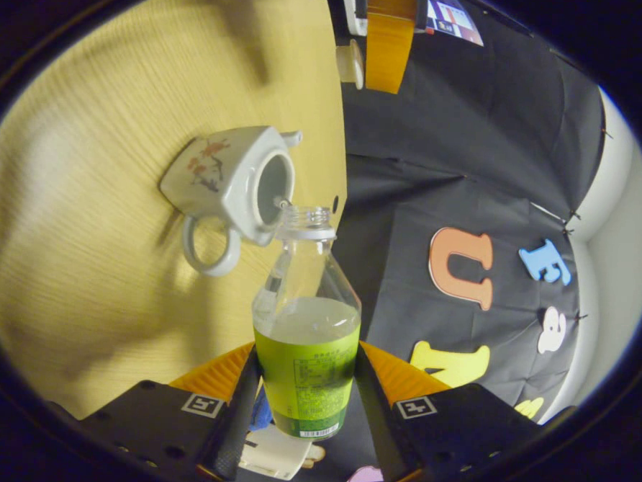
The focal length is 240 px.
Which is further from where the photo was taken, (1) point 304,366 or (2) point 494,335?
(2) point 494,335

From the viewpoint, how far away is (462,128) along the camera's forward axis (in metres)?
0.771

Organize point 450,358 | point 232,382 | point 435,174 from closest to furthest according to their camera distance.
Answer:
1. point 232,382
2. point 450,358
3. point 435,174

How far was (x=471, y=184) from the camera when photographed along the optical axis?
2.413 feet

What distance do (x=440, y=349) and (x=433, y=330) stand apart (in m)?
0.073

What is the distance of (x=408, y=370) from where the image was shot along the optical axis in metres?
0.095

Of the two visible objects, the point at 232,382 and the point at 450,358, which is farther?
the point at 450,358

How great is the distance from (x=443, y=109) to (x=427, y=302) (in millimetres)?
869

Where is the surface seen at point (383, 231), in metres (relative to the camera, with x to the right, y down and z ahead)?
(0.194, -0.036, 0.714)

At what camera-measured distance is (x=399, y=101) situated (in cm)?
84.3

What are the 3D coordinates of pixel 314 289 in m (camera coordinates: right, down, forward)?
(-0.003, 0.025, 0.109)

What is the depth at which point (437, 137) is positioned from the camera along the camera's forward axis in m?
0.802

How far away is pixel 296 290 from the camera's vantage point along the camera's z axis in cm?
10.8

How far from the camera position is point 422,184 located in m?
0.757

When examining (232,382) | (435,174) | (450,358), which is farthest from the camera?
(435,174)

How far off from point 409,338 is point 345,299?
0.607 m

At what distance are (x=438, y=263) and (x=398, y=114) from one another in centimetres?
71.5

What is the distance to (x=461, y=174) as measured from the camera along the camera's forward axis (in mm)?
761

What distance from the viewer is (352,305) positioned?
0.372 ft

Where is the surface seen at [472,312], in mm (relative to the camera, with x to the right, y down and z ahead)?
(460, 228, 579)

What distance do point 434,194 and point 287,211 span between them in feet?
2.479

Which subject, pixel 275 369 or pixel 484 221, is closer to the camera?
pixel 275 369

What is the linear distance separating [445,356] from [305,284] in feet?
2.186
